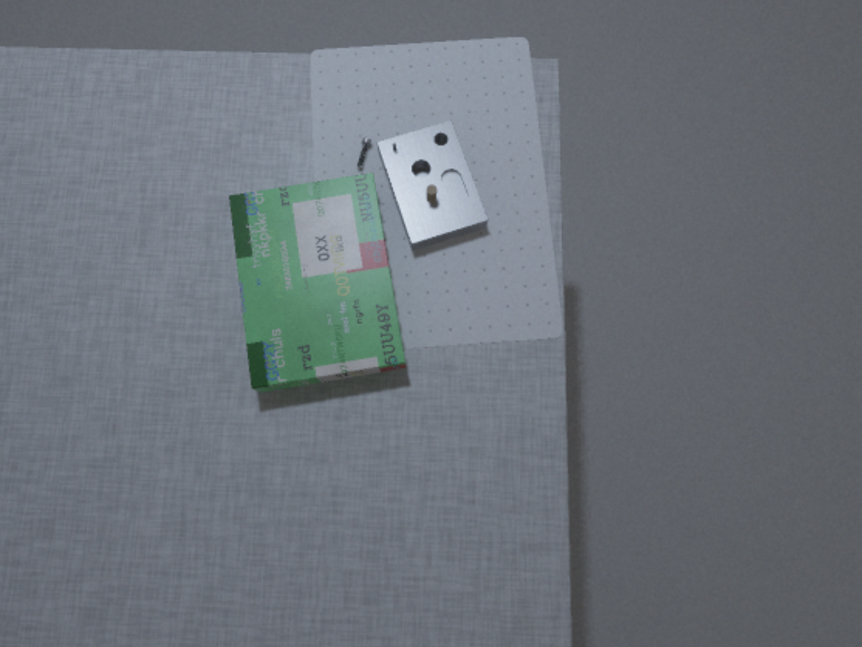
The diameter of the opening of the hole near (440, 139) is 17 millimetres.
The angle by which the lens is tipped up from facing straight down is 13 deg.
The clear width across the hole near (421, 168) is 22 millimetres.
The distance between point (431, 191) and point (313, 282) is 161 millimetres.
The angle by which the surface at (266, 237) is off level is 0 deg.
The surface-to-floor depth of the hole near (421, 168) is 20 millimetres.
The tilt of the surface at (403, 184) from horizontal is 1 deg.
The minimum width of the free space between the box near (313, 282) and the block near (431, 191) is 16 millimetres.
